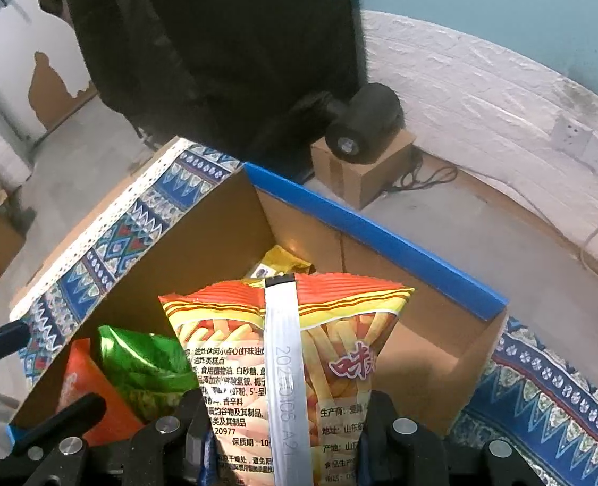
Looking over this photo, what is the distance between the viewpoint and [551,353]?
0.207 metres

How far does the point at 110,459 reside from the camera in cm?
5.8

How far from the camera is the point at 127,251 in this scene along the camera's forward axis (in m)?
0.383

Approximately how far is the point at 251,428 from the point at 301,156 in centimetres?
79.9

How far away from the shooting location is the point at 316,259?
297 mm

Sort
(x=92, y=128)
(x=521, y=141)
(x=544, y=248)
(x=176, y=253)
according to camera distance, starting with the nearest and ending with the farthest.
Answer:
(x=176, y=253) < (x=521, y=141) < (x=544, y=248) < (x=92, y=128)

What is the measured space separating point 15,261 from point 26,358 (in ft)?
3.609

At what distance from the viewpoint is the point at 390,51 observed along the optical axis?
0.694 meters

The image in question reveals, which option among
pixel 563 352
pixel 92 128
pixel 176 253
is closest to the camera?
pixel 176 253

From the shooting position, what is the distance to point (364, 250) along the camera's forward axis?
8.89 inches

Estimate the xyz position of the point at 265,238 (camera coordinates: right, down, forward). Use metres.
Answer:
(-0.033, -0.005, 0.324)

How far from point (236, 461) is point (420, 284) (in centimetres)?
16.5

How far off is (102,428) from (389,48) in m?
0.871

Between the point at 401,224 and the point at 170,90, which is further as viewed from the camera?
the point at 401,224

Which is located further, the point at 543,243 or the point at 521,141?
the point at 543,243

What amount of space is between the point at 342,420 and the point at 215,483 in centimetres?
4.1

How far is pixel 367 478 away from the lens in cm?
6.2

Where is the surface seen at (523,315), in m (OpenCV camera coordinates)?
(0.504, 0.144, 0.594)

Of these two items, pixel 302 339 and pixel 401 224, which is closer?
pixel 302 339

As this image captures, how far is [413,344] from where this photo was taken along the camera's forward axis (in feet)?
0.840

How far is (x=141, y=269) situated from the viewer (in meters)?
0.226

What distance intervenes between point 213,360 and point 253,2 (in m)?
0.604

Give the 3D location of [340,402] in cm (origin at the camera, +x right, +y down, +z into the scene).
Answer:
(1.1, 4.0, 7.5)
